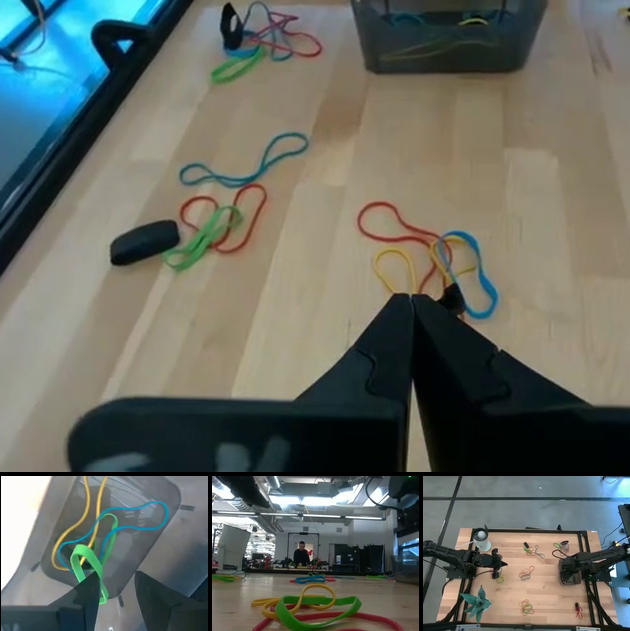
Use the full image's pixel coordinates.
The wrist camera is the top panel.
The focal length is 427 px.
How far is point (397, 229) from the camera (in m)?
0.355
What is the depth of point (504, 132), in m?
0.404
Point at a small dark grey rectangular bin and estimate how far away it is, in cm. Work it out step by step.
Position in the image: (451, 32)
Edge pixels: (358, 37), (534, 37)
Span in the image = 534 - 358 = 176 px
Real span ≈ 17.8 cm
Distance = focal length × real span / span in the image = 427 × 17.8 / 176 = 43.2 cm
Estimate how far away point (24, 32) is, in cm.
242.5
